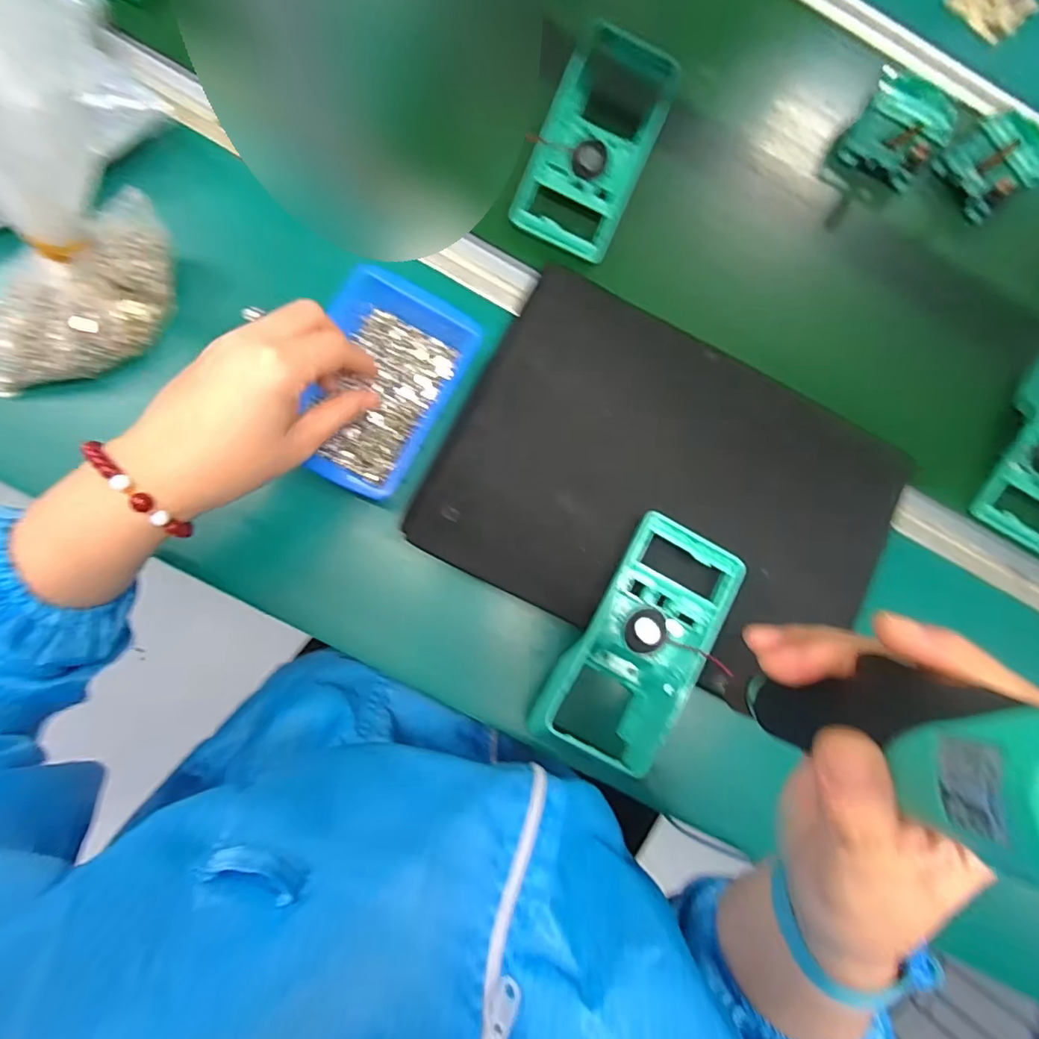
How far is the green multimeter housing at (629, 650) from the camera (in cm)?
38.3
